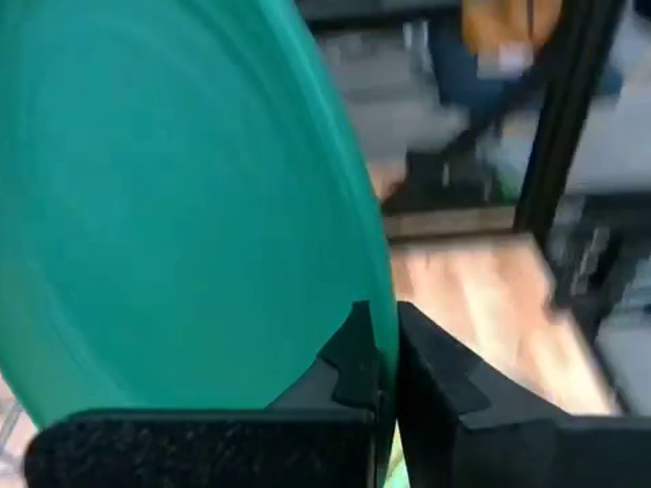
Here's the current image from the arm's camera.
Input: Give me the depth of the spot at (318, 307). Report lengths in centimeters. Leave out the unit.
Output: 12.5
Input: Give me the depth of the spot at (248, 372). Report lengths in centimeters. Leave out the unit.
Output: 15.0
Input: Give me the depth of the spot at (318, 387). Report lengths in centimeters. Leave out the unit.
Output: 6.4
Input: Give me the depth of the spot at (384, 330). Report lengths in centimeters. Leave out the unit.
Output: 8.4
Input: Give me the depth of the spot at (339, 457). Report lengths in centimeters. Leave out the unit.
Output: 3.4
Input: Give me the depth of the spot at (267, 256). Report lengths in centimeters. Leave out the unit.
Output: 13.2
